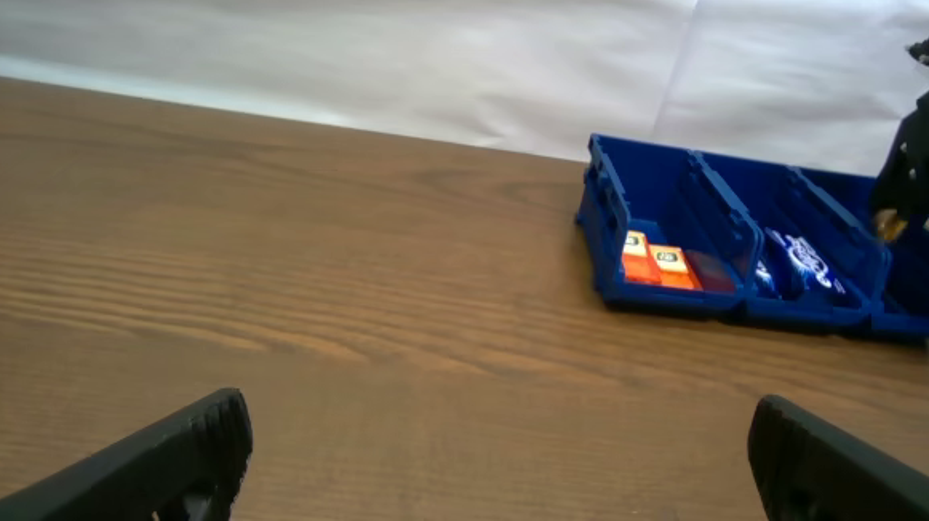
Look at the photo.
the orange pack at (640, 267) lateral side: right
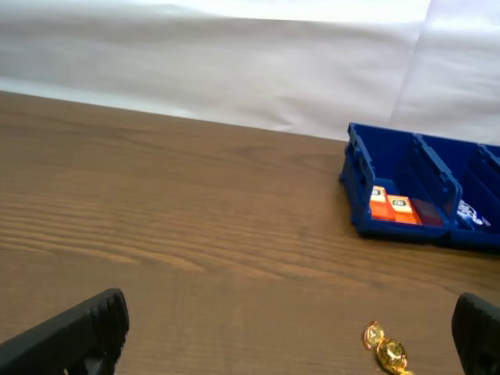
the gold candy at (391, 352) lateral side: right
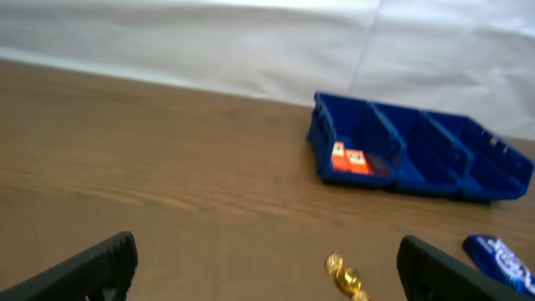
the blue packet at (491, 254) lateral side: right
